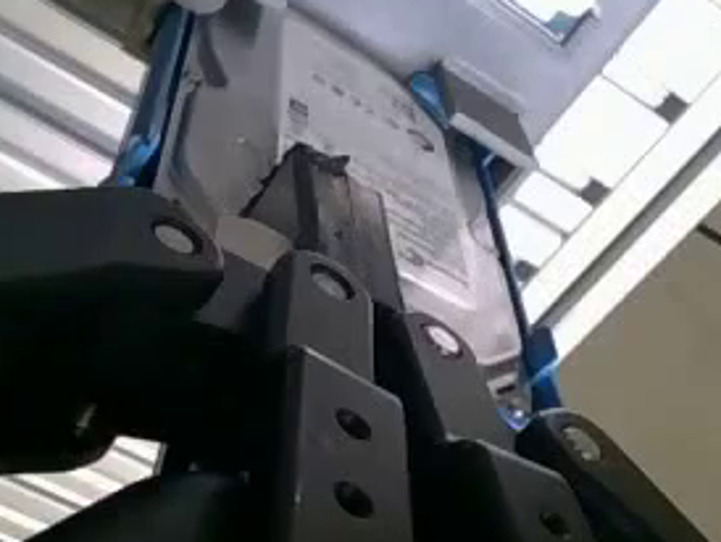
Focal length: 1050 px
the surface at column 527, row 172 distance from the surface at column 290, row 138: 11.6 cm
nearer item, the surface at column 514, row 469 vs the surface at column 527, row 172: the surface at column 514, row 469
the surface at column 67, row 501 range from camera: 45.1 cm
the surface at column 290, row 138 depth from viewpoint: 25.0 cm
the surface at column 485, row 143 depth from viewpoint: 33.1 cm
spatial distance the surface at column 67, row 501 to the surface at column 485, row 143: 25.0 cm
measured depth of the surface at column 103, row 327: 10.3 cm
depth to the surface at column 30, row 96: 34.4 cm
